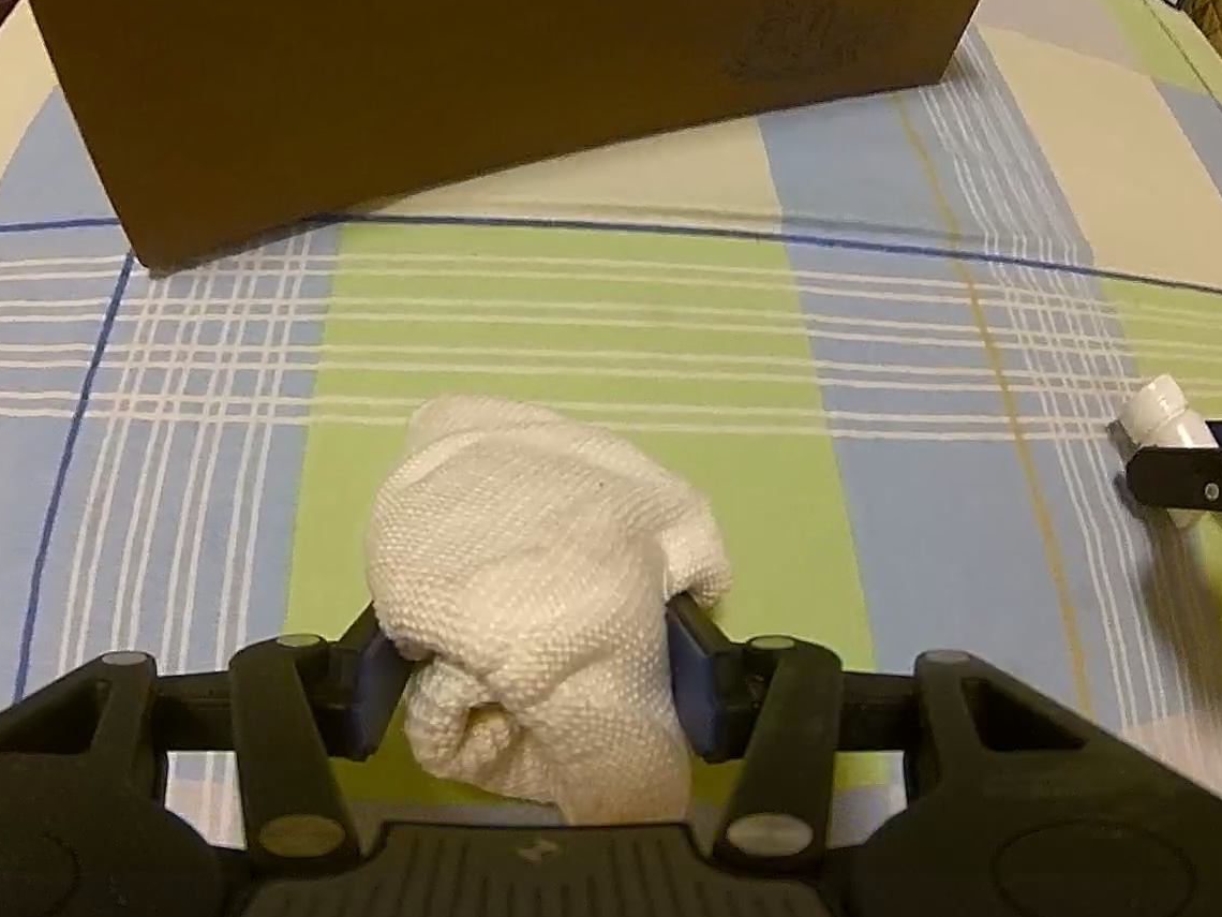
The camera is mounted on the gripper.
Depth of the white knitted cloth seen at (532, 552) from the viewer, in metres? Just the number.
0.123
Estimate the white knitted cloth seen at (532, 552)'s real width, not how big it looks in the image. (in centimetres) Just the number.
4.9
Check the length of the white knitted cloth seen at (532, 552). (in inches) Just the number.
2.9
